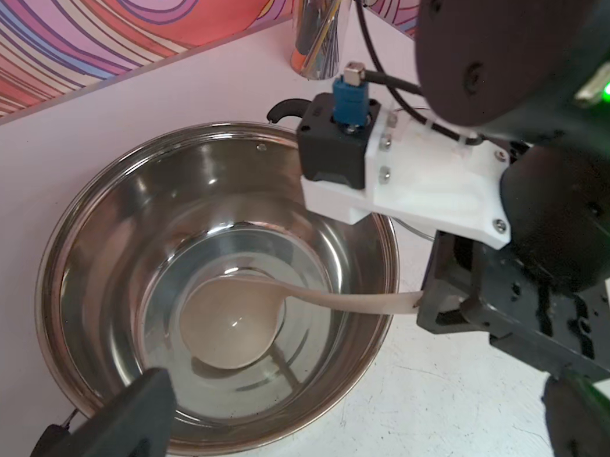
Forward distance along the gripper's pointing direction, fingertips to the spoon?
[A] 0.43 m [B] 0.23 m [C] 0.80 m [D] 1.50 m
B
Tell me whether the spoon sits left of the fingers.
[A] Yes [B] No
A
